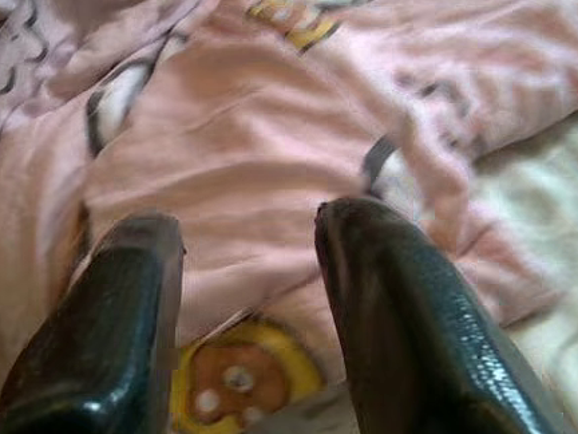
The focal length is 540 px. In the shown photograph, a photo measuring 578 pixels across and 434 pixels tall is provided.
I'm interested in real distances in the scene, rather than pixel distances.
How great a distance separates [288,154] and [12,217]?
7.54 inches

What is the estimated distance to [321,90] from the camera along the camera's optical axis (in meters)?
0.316

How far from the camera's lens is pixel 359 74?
32.5 centimetres

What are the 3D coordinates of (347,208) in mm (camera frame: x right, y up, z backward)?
(10, 1, -95)

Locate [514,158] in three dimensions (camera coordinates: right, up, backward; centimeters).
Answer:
(16.2, 4.2, -40.3)

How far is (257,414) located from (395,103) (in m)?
0.189

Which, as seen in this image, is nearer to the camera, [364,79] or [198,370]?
[198,370]

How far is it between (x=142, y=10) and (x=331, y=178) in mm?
272

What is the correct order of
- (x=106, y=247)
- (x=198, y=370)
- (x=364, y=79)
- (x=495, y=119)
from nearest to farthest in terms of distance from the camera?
(x=106, y=247)
(x=198, y=370)
(x=364, y=79)
(x=495, y=119)

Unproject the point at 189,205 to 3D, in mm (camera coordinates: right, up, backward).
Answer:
(-55, 6, -286)

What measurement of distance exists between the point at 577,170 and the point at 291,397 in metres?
0.281

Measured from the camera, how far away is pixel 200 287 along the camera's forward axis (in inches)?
9.87

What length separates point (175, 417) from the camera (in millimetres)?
246

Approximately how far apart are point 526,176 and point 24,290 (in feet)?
1.147

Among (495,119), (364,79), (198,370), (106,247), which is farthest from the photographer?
(495,119)

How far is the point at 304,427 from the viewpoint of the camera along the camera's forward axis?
0.293 metres

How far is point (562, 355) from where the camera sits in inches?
11.51

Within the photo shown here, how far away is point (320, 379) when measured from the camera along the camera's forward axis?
0.243m

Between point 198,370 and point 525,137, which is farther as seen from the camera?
point 525,137

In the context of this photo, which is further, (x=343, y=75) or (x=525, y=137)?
(x=525, y=137)

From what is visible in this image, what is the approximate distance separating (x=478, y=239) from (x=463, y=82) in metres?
0.135

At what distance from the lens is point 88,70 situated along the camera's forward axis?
41.3cm

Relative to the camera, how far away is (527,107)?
0.395 metres
